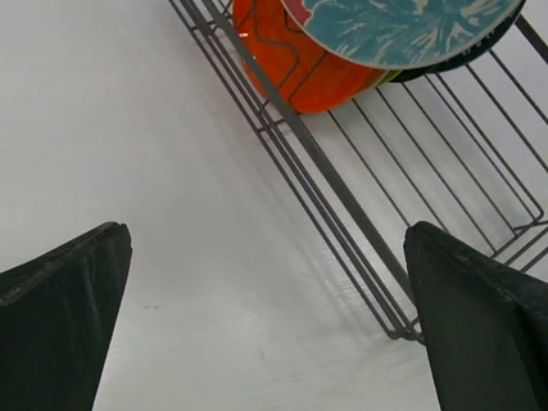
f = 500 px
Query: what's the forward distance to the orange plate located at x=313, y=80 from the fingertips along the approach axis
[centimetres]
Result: 22.8
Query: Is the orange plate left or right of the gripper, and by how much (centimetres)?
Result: right: 2.8
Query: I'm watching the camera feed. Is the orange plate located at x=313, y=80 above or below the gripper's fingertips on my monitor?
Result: above
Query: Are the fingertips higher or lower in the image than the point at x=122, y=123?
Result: lower
